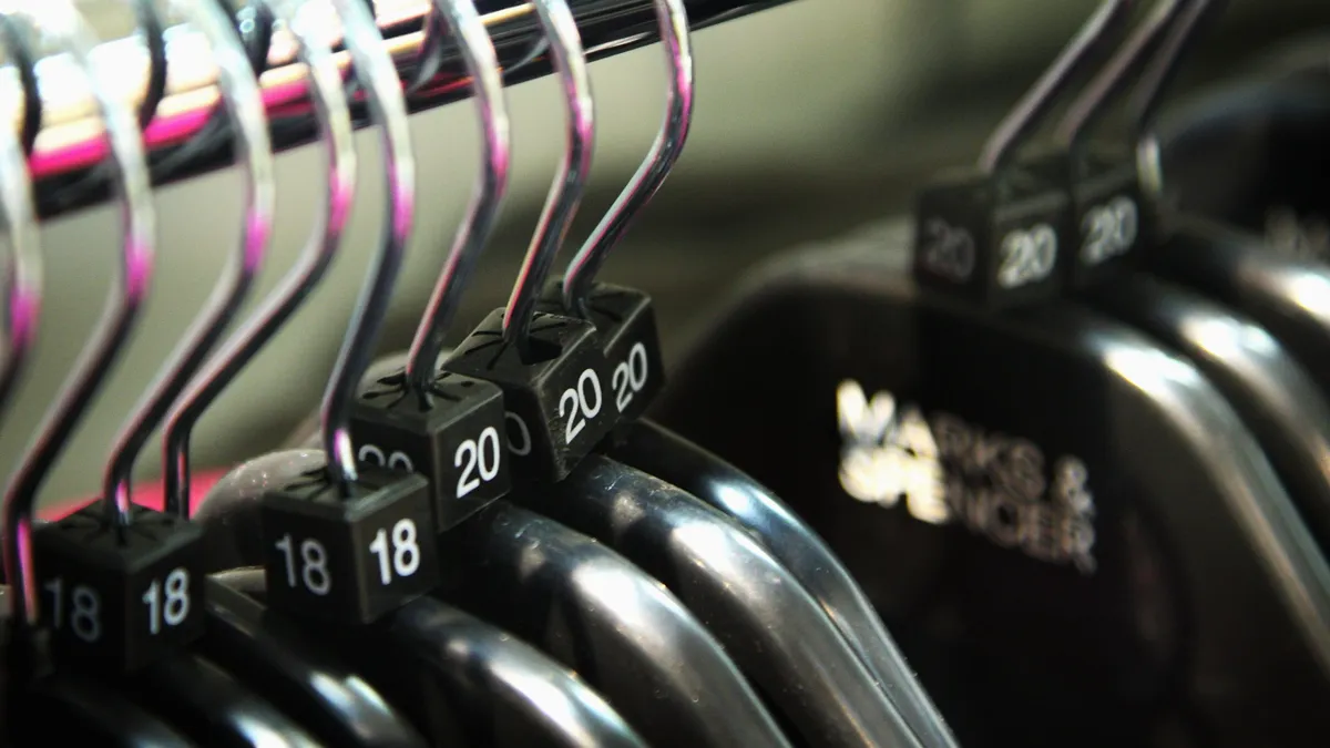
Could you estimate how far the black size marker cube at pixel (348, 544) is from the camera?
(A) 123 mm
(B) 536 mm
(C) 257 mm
(C) 257 mm
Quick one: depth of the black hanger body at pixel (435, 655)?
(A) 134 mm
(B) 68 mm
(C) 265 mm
(C) 265 mm
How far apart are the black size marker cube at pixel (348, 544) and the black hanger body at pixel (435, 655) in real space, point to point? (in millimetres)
20 mm.
